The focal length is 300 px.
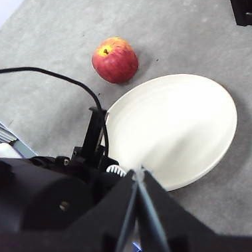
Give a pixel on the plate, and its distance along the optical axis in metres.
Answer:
(179,126), 0.437 metres

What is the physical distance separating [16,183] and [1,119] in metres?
0.500

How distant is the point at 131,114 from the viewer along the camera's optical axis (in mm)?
490

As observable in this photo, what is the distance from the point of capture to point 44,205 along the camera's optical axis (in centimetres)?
19.2

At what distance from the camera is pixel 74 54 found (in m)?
0.642

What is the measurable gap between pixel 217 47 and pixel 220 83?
2.81 inches

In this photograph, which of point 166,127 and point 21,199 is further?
point 166,127

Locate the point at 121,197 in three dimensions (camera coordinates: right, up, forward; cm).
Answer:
(-0.1, -2.4, 10.1)

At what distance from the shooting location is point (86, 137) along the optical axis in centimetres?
30.0

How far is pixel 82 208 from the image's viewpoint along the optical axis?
0.215 m

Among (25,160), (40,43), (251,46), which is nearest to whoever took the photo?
(25,160)

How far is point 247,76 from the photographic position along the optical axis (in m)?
0.421

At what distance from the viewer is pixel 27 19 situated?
0.813 metres

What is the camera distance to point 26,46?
75.3 centimetres

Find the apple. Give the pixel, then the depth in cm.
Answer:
[115,60], 48.4 cm

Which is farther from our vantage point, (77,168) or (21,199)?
(77,168)

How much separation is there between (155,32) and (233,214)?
35.4 centimetres

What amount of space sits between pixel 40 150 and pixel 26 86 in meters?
0.190

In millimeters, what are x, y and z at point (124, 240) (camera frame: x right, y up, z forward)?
(0, -34, 91)
